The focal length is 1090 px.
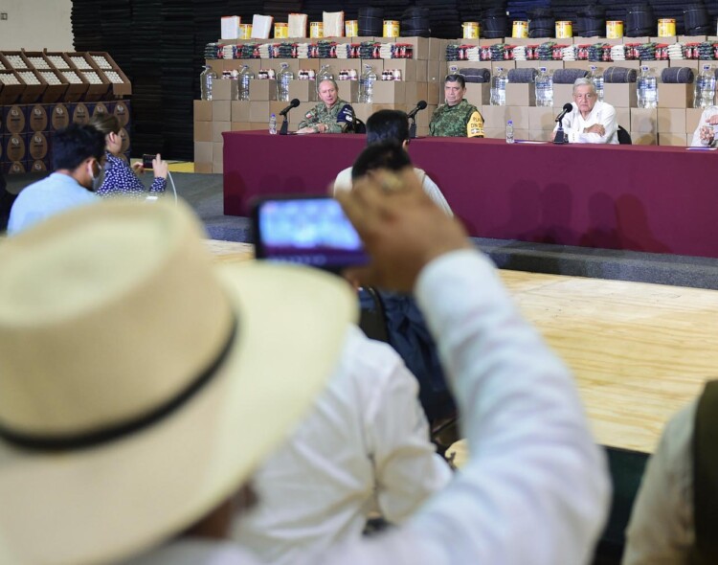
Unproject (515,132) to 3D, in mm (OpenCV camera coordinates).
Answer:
(1391, -1332, 9656)

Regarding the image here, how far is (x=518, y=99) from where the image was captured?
956 centimetres

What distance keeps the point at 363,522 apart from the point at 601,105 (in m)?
6.60

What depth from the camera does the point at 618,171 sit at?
684 centimetres

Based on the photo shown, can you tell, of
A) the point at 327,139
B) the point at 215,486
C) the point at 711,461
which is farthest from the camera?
the point at 327,139

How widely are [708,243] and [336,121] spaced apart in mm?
3188

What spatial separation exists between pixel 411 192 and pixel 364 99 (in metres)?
9.81

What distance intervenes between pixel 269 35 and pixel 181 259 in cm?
1107

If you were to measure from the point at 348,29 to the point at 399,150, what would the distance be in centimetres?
799

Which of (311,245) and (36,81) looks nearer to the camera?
(311,245)

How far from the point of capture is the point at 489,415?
2.54 feet

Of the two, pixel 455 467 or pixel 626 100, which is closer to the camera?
pixel 455 467

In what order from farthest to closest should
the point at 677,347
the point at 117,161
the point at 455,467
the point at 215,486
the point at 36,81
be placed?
1. the point at 36,81
2. the point at 117,161
3. the point at 677,347
4. the point at 455,467
5. the point at 215,486

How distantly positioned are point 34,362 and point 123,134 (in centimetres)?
1173

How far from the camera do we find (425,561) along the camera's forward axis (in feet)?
2.38

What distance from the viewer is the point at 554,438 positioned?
2.46 feet

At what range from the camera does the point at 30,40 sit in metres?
14.8

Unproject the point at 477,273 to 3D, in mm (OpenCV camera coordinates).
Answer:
(87, -7, 803)

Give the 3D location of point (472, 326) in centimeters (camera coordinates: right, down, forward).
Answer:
(8, 3, 78)

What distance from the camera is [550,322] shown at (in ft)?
18.5

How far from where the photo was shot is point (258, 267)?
967mm

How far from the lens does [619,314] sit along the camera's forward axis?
5809 millimetres

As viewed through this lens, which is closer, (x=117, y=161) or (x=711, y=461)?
(x=711, y=461)
